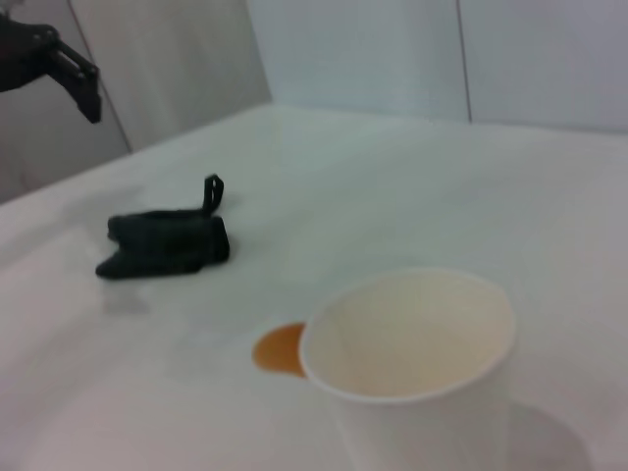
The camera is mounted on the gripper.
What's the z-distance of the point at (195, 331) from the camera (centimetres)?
About 38.9 cm.

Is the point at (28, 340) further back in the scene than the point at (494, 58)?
No.

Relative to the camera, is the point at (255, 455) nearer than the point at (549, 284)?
Yes.

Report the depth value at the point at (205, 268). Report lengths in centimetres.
About 46.6 cm.

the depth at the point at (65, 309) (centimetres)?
About 45.8 cm.

